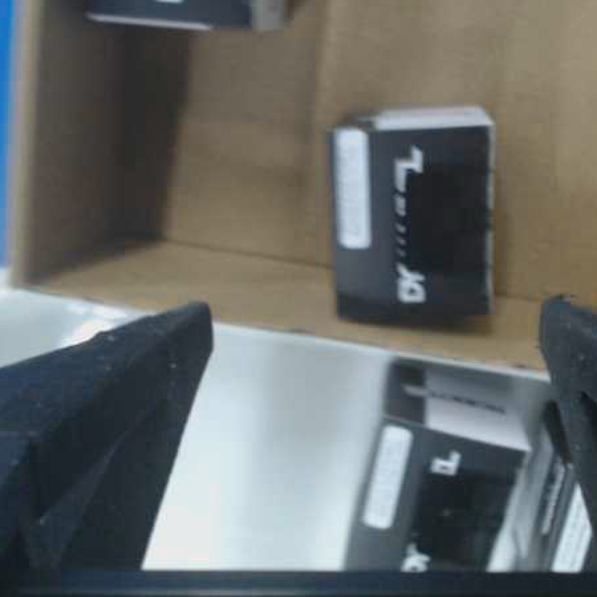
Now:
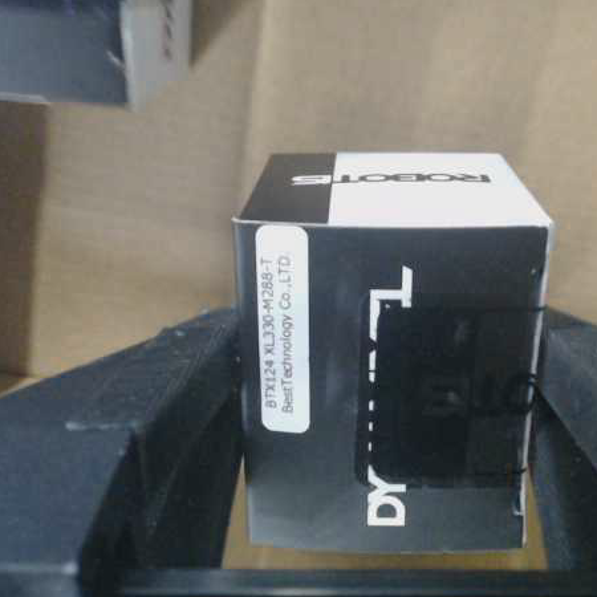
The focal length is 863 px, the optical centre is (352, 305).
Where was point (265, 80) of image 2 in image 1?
[331, 31]
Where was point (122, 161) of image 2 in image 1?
[235, 86]
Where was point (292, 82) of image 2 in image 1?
[349, 32]
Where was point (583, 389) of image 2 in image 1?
on the gripper
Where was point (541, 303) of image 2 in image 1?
moved
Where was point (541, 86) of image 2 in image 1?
[514, 34]
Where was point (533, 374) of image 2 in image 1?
moved
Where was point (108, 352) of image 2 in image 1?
[219, 222]
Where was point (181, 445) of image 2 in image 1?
on the gripper
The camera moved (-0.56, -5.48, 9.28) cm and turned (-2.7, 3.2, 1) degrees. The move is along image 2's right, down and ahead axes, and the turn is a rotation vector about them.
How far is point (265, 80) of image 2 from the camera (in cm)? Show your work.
Same point in image 1: (331, 31)
Lens distortion: small
Without the rotation = (331, 31) rotated by (2.7, -3.2, -1) degrees = (277, -15)
Disparity in y = -15 - 80 = -95 px
Pixels from centre = -15 - 305 = -320 px
Depth = (focal length * move down - pixels from centre * move ahead) / disparity = (863 * (-5.48) - (-320) * 9.28) / (-95) = (-4729.24 - (-2969.6)) / (-95) = -1759.64 / (-95) = 18.5 cm
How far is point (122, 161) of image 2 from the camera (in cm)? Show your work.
Same point in image 1: (235, 86)
Lens distortion: small
Without the rotation = (235, 86) rotated by (2.7, -3.2, -1) degrees = (179, 42)
Disparity in y = 42 - 161 = -119 px
Pixels from centre = 42 - 305 = -263 px
Depth = (focal length * move down - pixels from centre * move ahead) / disparity = (863 * (-5.48) - (-263) * 9.28) / (-119) = (-4729.24 - (-2440.64)) / (-119) = -2288.6 / (-119) = 19.2 cm
